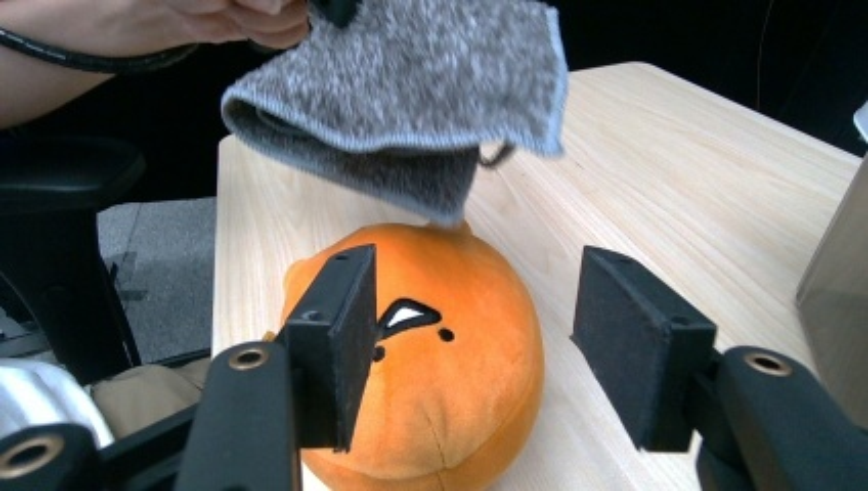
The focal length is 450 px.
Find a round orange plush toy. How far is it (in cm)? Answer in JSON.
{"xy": [453, 389], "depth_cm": 15.7}
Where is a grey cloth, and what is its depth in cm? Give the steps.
Pixel: (375, 107)
Endpoints: (224, 112), (561, 112)
Apparent size = 561 - 224 = 337 px
Real size ≈ 13.9 cm
Distance = focal length * real size / apparent size = 450 * 13.9 / 337 = 18.6 cm
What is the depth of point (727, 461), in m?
0.066
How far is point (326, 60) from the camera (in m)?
0.198
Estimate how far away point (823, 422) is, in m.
0.055
